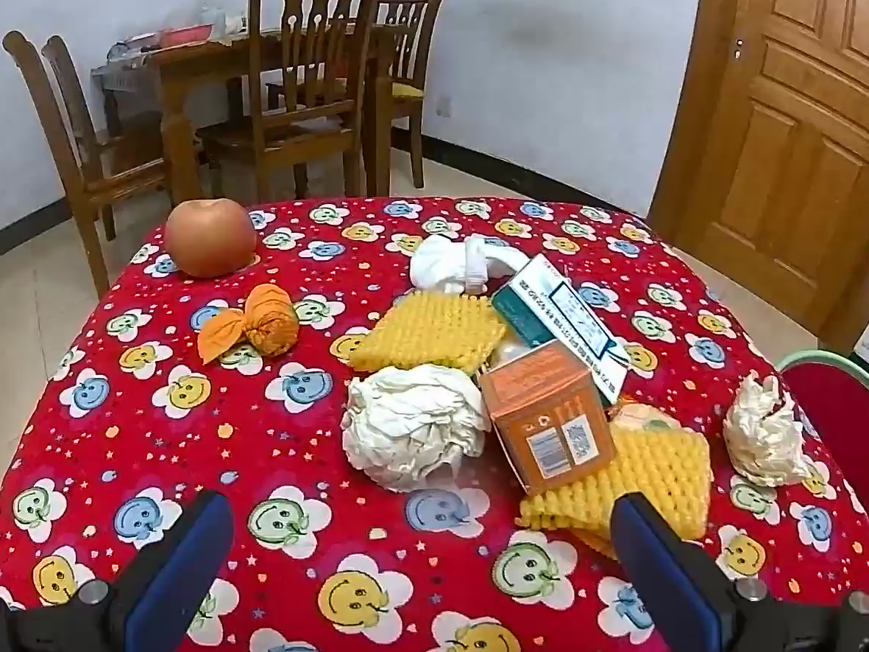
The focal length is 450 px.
Could you tell me the width of the tissue at [407, 423]?
A. 7 millimetres
B. 31 millimetres
C. 15 millimetres
D. 64 millimetres
D. 64 millimetres
Give the depth of the yellow sponge at [427, 327] relative to the camera.
A. 467 millimetres
B. 837 millimetres
C. 1499 millimetres
D. 261 millimetres
D. 261 millimetres
